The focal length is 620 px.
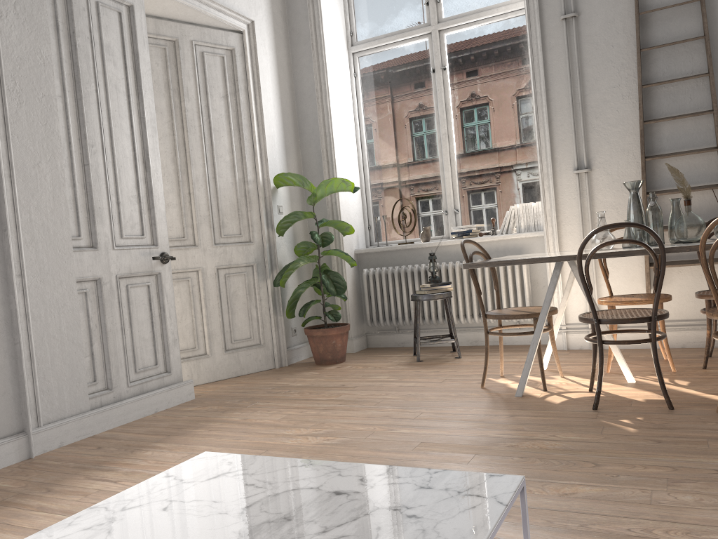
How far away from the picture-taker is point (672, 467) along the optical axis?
2272mm

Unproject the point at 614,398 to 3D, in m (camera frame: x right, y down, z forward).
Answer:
(1.35, 0.65, 3.28)

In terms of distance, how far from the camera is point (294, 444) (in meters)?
3.00

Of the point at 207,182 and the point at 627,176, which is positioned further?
the point at 207,182

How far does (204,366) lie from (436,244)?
87.6 inches

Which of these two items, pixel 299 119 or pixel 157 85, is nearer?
pixel 157 85

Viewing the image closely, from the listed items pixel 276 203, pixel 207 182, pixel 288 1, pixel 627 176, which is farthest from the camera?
pixel 288 1

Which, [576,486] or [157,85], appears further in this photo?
[157,85]

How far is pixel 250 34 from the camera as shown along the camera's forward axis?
17.1 feet

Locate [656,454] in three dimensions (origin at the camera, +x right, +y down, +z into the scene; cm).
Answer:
(116, 70, 242)

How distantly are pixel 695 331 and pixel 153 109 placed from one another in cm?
409

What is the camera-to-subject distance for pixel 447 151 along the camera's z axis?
5657 mm

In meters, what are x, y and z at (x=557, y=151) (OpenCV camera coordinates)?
(1.52, -0.95, 4.79)

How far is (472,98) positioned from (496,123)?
323mm

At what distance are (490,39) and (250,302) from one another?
309 cm

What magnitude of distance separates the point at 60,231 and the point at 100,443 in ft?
3.90

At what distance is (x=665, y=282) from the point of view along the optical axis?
4.51m

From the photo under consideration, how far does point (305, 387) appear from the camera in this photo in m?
4.33

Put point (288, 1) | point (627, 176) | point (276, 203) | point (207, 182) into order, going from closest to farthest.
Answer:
point (627, 176), point (207, 182), point (276, 203), point (288, 1)

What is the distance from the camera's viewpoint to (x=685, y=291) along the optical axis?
4.46 metres

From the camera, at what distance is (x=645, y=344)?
4585 mm

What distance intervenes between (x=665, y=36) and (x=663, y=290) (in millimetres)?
1804

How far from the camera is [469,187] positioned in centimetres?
563
